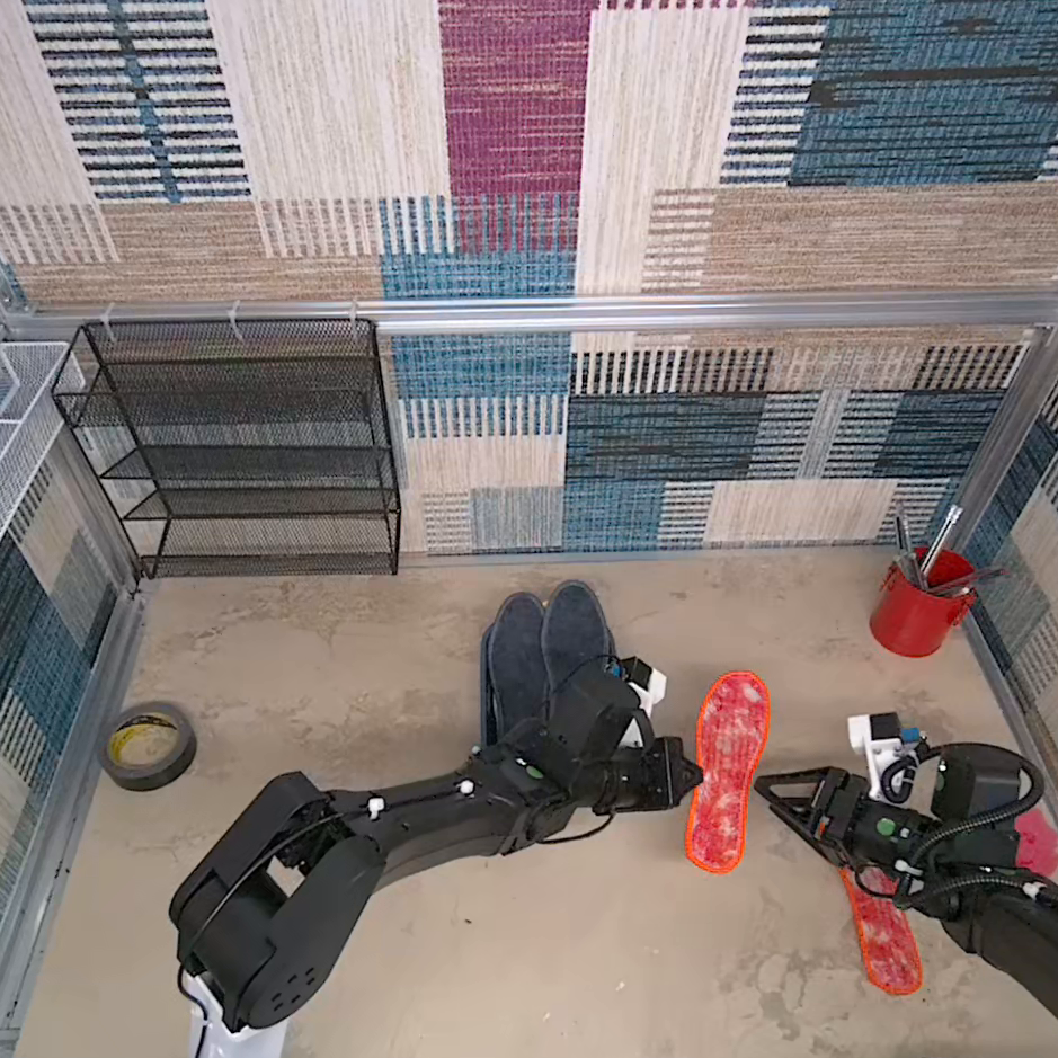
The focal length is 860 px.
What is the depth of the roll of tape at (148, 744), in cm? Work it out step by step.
Opposite edges: (98, 744), (198, 744)
Actual size ~ 12.1 cm
Size in the image = 198 - 98 = 100 px
Depth = focal length * actual size / size in the image = 860 * 12.1 / 100 = 104.1 cm
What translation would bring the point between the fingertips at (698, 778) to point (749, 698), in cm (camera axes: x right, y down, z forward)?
7.1, -7.8, 6.1
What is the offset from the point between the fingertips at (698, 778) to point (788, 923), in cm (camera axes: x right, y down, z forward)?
9.9, 15.5, 1.9
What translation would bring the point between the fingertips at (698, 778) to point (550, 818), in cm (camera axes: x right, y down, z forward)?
-16.2, 0.1, -19.4
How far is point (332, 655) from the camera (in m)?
1.131
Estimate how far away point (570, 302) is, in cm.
97.3
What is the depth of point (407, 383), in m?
1.054
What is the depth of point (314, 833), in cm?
54.7
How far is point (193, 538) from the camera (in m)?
1.224
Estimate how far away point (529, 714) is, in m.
1.023
